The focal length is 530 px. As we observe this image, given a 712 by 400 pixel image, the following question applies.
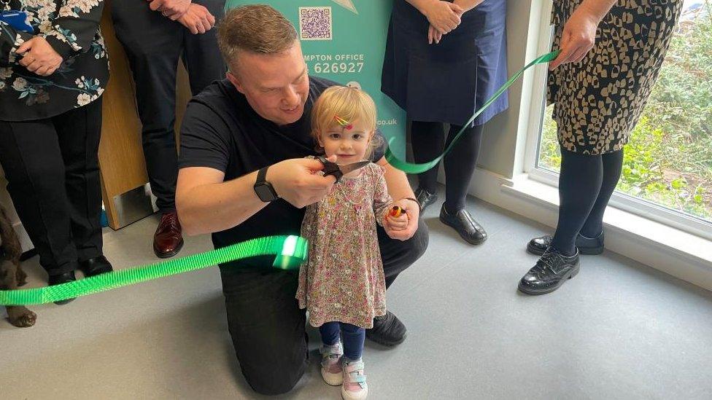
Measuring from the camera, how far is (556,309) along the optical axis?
1855 mm

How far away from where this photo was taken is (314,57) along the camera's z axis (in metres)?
2.31

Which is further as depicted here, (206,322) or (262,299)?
(206,322)

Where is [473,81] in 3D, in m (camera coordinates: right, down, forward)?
(0.45, -0.46, 2.06)

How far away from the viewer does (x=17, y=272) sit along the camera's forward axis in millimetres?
1986

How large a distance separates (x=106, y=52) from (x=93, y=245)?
0.74 meters

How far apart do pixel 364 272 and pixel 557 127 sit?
3.03 ft

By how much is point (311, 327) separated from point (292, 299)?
30cm

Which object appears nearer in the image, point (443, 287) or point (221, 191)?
point (221, 191)

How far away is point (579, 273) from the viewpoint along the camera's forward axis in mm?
2039

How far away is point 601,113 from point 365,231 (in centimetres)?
85

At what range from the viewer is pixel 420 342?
5.61 feet

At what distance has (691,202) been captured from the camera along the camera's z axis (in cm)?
212

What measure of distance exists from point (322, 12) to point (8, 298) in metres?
1.57

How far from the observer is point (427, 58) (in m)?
2.10

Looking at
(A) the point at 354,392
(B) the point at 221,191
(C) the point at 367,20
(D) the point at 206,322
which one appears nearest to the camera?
(B) the point at 221,191

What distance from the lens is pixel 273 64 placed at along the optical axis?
3.89ft

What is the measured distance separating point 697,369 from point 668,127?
99cm

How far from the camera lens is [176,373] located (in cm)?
163

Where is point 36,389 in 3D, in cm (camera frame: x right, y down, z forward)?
(-96, 57, 160)

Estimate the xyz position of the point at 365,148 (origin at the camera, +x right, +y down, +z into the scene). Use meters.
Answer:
(0.02, -0.13, 1.30)

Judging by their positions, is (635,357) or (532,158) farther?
(532,158)

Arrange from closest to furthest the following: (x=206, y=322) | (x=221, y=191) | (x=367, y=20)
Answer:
(x=221, y=191) → (x=206, y=322) → (x=367, y=20)
